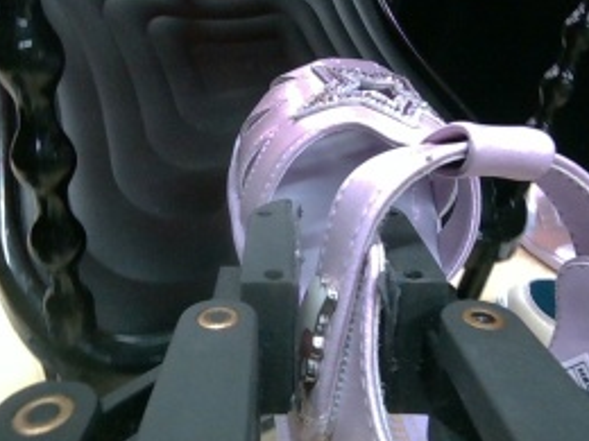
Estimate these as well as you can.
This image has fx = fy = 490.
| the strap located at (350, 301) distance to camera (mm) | 83 |
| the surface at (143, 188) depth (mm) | 217 |
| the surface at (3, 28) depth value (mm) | 109 |
